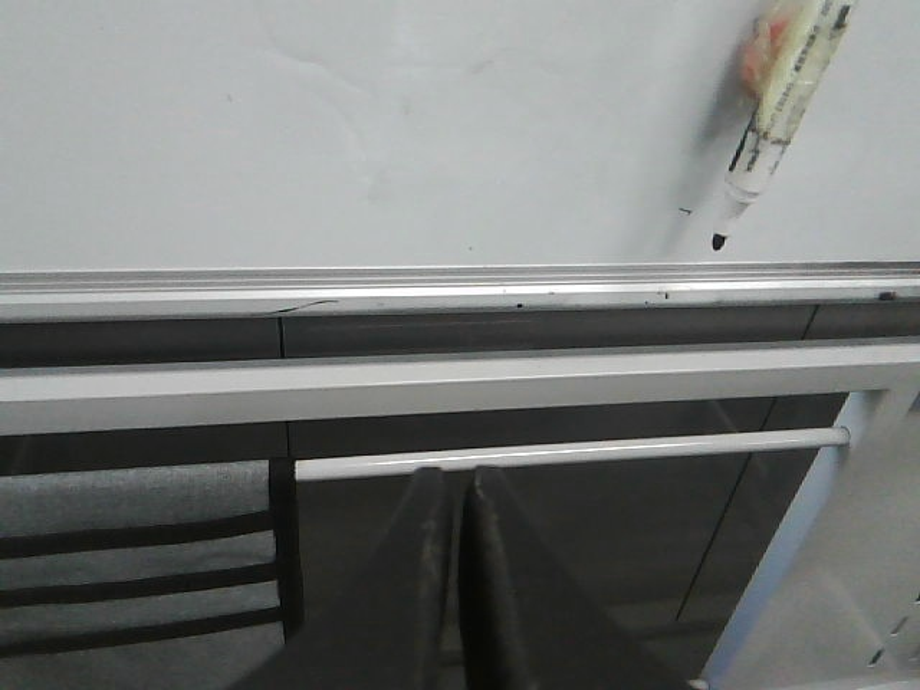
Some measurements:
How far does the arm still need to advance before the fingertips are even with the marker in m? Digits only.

0.143

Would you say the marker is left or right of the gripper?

right

